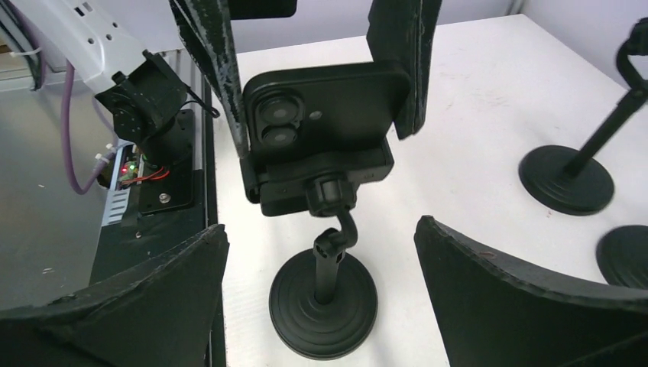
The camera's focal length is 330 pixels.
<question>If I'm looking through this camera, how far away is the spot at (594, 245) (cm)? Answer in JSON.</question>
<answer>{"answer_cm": 38.8}</answer>
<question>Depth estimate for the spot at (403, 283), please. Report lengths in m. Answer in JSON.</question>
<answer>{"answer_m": 0.362}</answer>
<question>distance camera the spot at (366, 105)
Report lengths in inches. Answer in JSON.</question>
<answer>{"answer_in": 5.8}</answer>
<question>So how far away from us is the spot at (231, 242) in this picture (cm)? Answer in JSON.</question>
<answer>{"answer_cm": 39.8}</answer>
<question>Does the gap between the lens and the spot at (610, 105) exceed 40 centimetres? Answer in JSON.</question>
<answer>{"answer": true}</answer>
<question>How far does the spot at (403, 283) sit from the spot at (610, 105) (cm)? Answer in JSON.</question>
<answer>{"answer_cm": 49.8}</answer>
